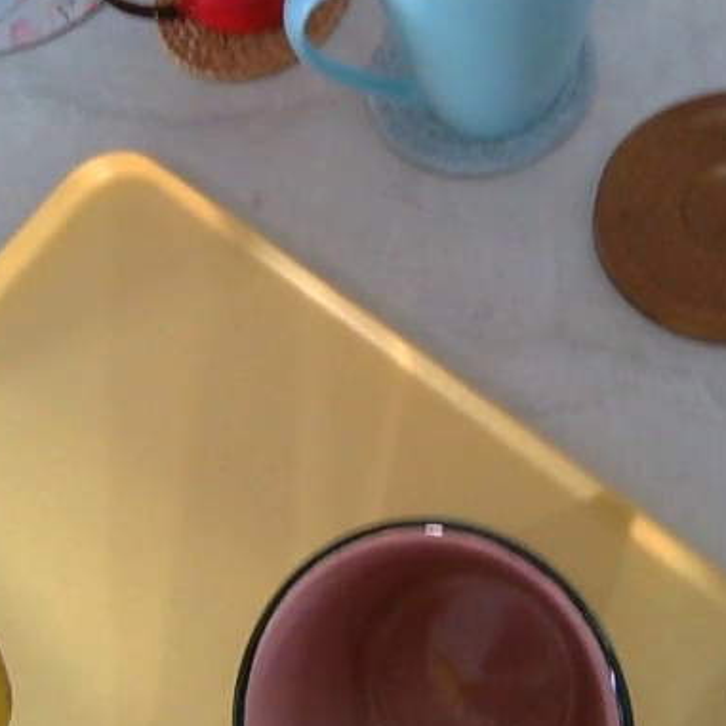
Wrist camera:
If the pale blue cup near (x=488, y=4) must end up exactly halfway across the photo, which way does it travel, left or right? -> left
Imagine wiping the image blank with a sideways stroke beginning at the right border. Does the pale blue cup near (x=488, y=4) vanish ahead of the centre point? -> yes
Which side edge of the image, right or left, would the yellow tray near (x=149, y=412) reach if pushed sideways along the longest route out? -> right
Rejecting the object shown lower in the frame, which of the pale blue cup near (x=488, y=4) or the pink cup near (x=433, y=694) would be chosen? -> the pale blue cup
